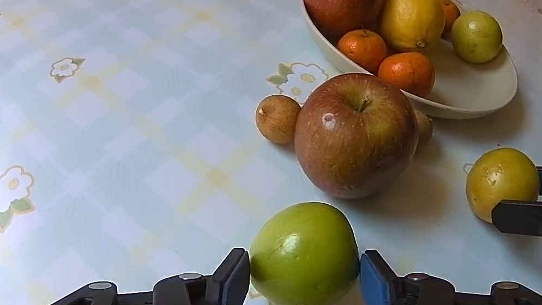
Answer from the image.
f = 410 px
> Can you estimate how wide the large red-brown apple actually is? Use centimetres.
around 6.3 cm
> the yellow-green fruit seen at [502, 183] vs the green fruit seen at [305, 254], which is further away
the yellow-green fruit
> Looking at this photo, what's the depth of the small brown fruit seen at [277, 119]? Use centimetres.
around 22.3 cm
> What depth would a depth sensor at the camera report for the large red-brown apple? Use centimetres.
around 18.6 cm
